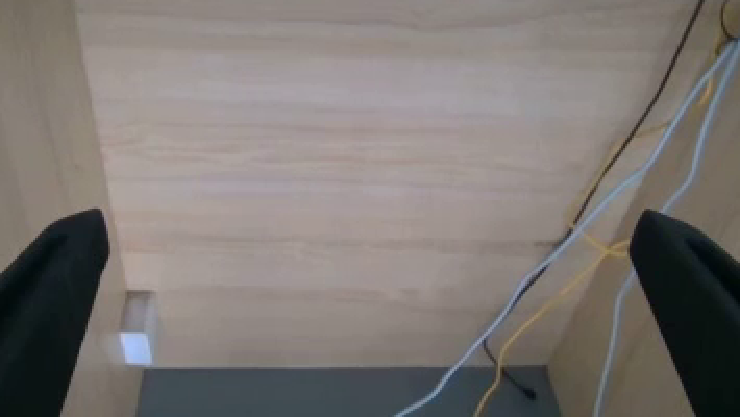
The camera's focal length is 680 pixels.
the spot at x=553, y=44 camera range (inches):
33.5
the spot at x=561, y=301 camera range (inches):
45.5
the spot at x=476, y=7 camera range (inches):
31.8
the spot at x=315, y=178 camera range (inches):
36.8
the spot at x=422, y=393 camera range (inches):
47.1
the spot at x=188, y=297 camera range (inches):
41.5
